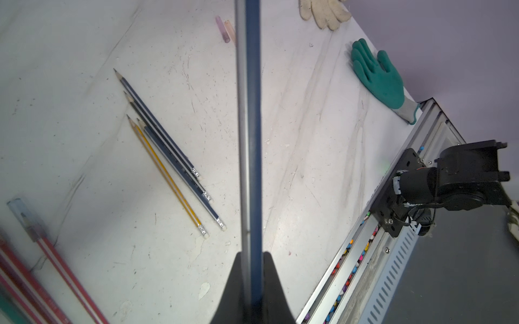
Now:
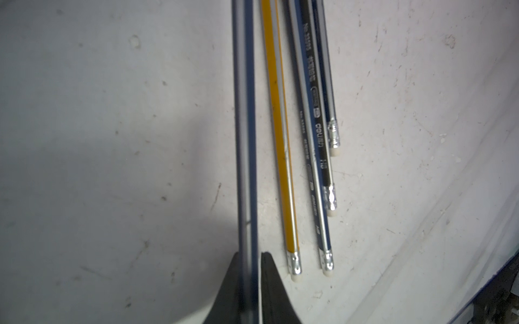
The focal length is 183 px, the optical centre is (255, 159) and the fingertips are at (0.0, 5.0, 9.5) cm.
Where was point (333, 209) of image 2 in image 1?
[210, 201]
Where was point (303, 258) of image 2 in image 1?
[209, 228]
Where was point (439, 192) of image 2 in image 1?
[283, 165]
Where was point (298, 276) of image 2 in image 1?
[207, 236]
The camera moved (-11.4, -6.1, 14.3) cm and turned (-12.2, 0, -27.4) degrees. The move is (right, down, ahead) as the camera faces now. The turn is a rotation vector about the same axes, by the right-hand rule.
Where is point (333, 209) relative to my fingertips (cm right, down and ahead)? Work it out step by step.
In image 1: (210, 201)
Lens distortion: small
Corrected for the turn = (210, 201) rotated by (12.2, 0, 27.4) degrees = (206, 138)
Disparity in x = 206 - 333 = -127 px
Pixels from centre = 206 - 255 = -49 px
Depth = (focal length * move right - pixels from centre * move ahead) / disparity = (183 * (-11.4) - (-49) * 14.3) / (-127) = (-2086.2 - (-700.7)) / (-127) = -1385.5 / (-127) = 10.9 cm
Right of the camera: about 4.7 cm
Down from the camera: about 2.8 cm
From the fingertips = (right, down, depth) - fingertips = (4.7, 2.8, 10.9) - (0.0, 5.0, 9.5) = (4.7, -2.2, 1.4) cm
Between the fingers? no
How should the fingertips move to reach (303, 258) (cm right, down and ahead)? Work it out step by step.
In image 1: (209, 228)
Lens distortion: small
Corrected for the turn = (209, 228) rotated by (12.2, 0, 27.4) degrees = (194, 160)
Disparity in x = 194 - 303 = -109 px
Pixels from centre = 194 - 255 = -61 px
Depth = (focal length * move right - pixels from centre * move ahead) / disparity = (183 * (-11.4) - (-61) * 14.3) / (-109) = (-2086.2 - (-872.3)) / (-109) = -1213.9 / (-109) = 11.1 cm
Right of the camera: about 3.0 cm
Down from the camera: about 5.6 cm
From the fingertips = (right, down, depth) - fingertips = (3.0, 5.6, 11.1) - (0.0, 5.0, 9.5) = (3.0, 0.6, 1.6) cm
Between the fingers? maybe
